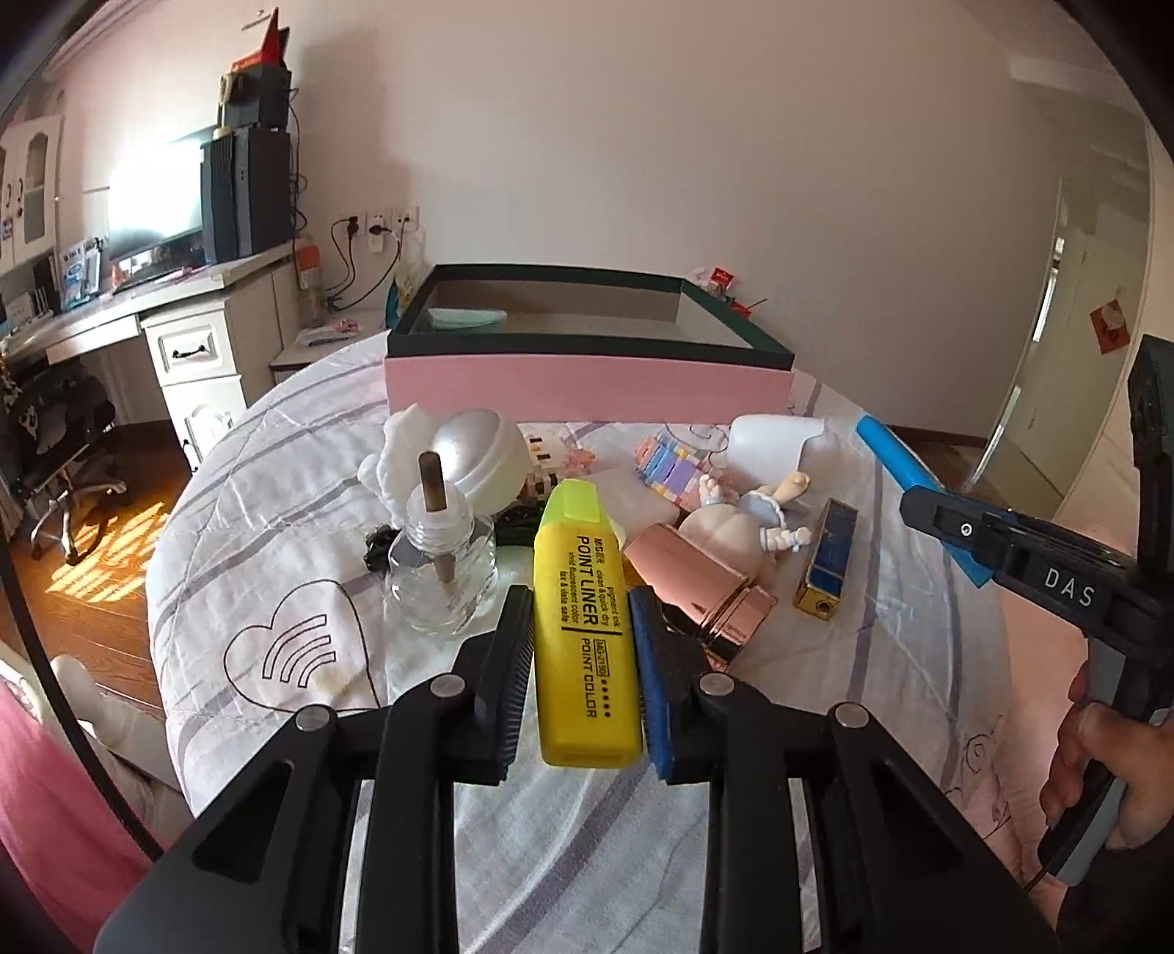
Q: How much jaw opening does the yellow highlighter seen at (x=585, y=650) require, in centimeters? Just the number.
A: 2
